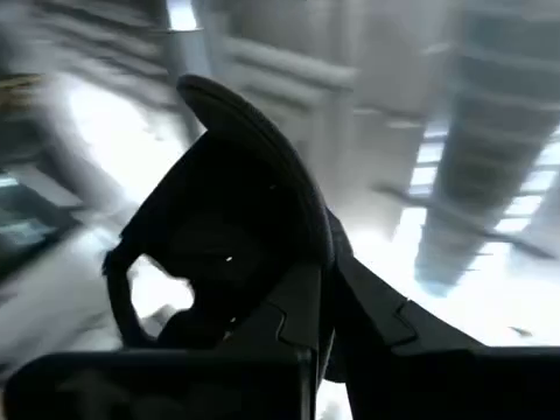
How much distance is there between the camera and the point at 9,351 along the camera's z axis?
3239 mm

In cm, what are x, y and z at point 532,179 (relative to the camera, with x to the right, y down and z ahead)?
(90.2, -11.0, 131.0)

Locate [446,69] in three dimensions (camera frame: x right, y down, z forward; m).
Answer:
(0.565, -0.477, 1.257)

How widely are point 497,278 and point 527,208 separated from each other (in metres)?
0.473

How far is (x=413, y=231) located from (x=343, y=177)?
1.464 feet

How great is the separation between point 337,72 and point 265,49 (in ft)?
1.178

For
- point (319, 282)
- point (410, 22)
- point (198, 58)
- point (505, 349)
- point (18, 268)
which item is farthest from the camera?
point (18, 268)

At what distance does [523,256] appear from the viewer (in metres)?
1.579

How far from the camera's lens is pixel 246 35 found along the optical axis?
1.697 m

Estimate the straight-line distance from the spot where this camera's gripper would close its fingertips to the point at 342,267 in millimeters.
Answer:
16

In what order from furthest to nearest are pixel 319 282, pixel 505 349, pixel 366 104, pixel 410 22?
pixel 366 104 > pixel 410 22 > pixel 319 282 > pixel 505 349

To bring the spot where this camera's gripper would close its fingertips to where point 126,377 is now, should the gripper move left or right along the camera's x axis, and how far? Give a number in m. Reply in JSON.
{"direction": "left", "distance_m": 0.029}

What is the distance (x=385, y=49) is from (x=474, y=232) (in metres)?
0.862

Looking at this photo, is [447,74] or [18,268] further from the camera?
[18,268]

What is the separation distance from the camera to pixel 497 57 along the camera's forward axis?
1109 mm

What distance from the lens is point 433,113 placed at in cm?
139.6

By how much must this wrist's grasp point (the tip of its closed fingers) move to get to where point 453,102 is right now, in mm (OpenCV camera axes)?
(598, -399, 1202)

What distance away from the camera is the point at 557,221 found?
5.420ft

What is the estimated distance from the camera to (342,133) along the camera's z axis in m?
1.795

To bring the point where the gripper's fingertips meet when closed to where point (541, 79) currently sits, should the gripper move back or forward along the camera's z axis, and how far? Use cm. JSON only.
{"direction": "forward", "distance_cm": 96.3}

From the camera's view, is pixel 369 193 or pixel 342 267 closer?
pixel 342 267

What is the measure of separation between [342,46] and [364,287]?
1578mm

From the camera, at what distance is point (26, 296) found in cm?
351.1

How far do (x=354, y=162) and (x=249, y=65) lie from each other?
688 mm

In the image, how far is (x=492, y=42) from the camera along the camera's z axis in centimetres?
109.2

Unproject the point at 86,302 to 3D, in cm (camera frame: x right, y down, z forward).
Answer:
(-188.4, 90.6, 377.0)

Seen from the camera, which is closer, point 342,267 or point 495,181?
point 342,267
